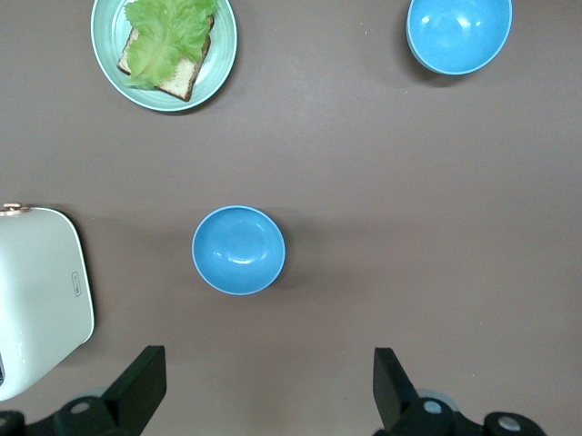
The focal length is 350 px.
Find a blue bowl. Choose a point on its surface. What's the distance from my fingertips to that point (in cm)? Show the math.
Where the fingertips would meet: at (271, 355), depth ≈ 16.4 cm
Blue bowl: at (238, 250), depth ≈ 56.0 cm
Ahead = object depth − fingertip depth = 56.0 − 16.4 = 39.6 cm
Right of the fingertips ≈ -7.7 cm
Down from the fingertips ≈ -1.7 cm
Total distance = √(ahead² + right² + down²) = √(39.6² + (-7.7)² + (-1.7)²) = 40.4 cm
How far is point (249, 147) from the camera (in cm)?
52.9
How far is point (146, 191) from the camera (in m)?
0.543
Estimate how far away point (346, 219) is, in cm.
55.2
